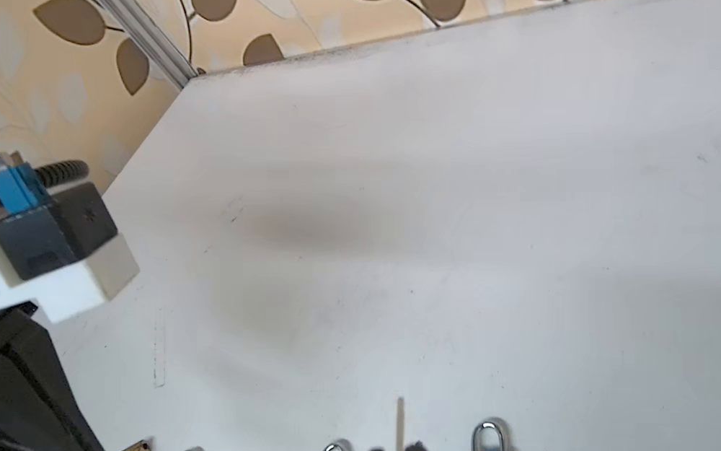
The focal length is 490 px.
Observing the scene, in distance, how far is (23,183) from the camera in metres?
0.20

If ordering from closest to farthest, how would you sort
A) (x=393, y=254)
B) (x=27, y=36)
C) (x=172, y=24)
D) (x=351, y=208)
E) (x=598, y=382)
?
1. (x=598, y=382)
2. (x=393, y=254)
3. (x=351, y=208)
4. (x=27, y=36)
5. (x=172, y=24)

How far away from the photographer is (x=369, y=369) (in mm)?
361

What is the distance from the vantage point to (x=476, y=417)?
304mm

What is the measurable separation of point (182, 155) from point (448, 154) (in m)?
0.43

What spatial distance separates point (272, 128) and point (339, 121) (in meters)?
0.11

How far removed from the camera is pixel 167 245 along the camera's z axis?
59.1cm

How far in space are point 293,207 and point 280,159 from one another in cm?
9.0

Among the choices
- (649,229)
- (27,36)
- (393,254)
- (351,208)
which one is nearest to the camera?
(649,229)

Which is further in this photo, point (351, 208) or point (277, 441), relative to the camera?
point (351, 208)

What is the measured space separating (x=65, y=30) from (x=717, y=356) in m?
0.90

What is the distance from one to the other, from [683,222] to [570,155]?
0.10 metres

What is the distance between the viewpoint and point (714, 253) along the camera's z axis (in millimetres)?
284

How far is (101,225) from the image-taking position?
218 millimetres

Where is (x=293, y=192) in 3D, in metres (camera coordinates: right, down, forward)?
(-0.069, -0.035, 0.531)

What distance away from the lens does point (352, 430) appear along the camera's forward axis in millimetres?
342

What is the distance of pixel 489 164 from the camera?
415 millimetres

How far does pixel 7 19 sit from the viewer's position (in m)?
0.71

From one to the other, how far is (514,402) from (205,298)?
321 mm

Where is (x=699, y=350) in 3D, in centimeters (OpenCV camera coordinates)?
(19.0, 6.5, 26.2)

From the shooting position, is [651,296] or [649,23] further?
[649,23]

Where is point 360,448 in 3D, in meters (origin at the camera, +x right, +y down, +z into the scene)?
(0.002, 0.138, 0.332)

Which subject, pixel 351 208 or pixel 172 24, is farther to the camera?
pixel 172 24
